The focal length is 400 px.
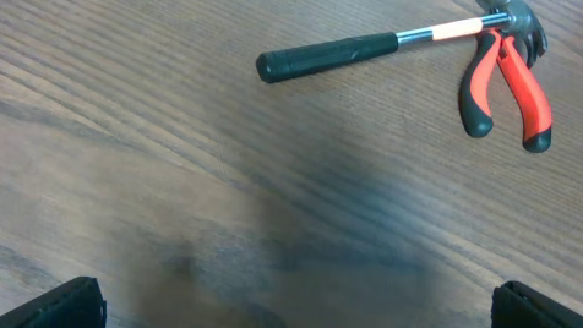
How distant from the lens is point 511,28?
246mm

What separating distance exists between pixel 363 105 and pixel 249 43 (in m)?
0.075

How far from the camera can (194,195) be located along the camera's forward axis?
18.6cm

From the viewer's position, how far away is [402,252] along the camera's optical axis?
18.8cm

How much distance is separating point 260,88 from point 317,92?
0.032m

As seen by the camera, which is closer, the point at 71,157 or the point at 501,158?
the point at 71,157

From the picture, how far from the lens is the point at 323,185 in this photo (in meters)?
0.197

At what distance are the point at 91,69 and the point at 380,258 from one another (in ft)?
0.571

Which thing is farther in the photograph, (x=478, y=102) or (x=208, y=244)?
(x=478, y=102)

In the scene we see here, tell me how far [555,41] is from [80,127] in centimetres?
30.4

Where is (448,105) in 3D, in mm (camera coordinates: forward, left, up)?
(231, -92, 34)

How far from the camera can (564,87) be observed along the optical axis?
0.252 meters

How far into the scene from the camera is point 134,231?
175 mm

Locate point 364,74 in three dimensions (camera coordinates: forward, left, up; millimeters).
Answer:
(232, -43, 53)

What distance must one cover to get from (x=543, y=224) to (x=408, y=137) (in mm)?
84

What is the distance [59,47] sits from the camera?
21.0cm

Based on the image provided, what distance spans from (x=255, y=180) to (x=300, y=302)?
0.060m

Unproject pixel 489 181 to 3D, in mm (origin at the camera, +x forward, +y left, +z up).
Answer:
(212, -107, -10)

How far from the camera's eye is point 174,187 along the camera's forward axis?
0.610 ft

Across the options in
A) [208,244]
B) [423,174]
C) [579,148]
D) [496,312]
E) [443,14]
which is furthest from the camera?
[443,14]

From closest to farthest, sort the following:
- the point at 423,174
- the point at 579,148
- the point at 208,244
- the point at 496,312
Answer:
the point at 496,312
the point at 208,244
the point at 423,174
the point at 579,148

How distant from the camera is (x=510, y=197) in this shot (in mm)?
210

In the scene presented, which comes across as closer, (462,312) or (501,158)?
(462,312)
